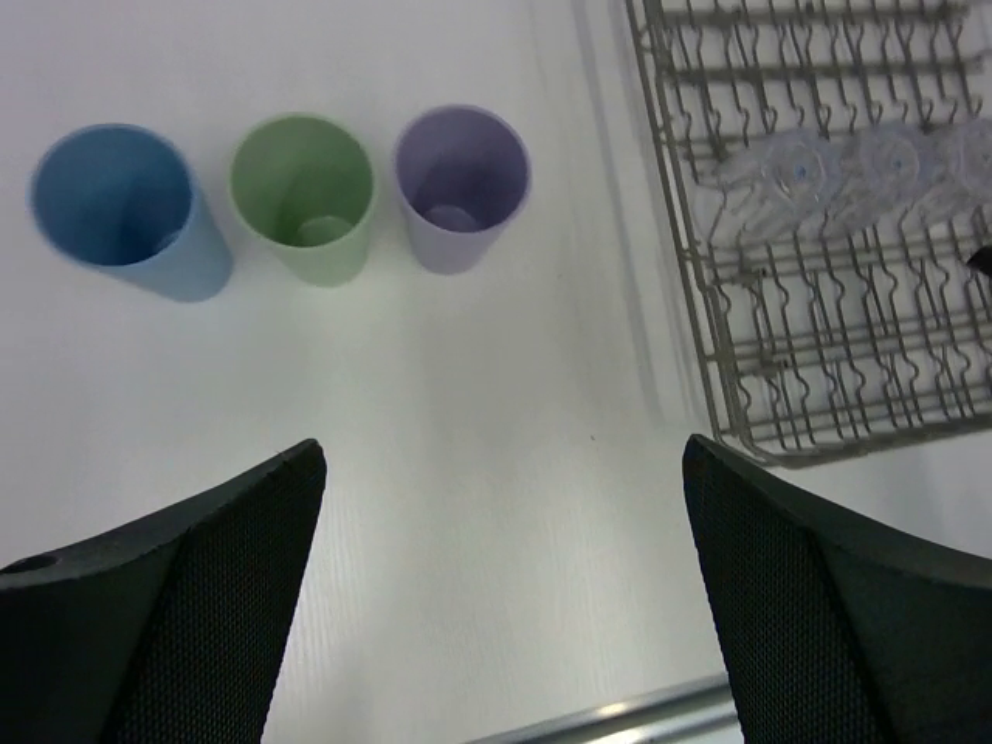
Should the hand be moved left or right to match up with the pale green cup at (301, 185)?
left
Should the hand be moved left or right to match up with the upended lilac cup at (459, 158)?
left
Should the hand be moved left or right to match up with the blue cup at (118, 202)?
left
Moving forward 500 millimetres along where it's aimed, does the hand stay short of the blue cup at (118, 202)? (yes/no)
No
